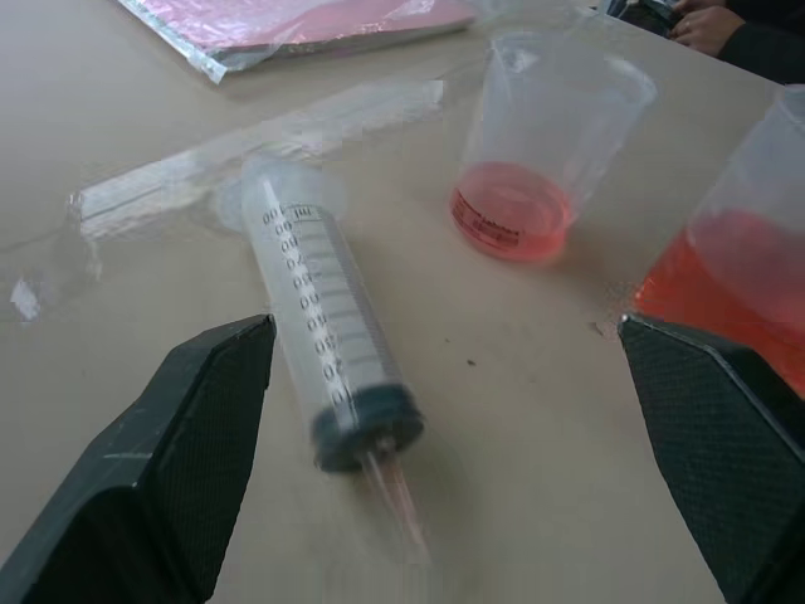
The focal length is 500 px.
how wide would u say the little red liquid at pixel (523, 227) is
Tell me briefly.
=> 5.6 centimeters
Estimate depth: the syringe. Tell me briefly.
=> The camera is 13.6 centimeters from the syringe.
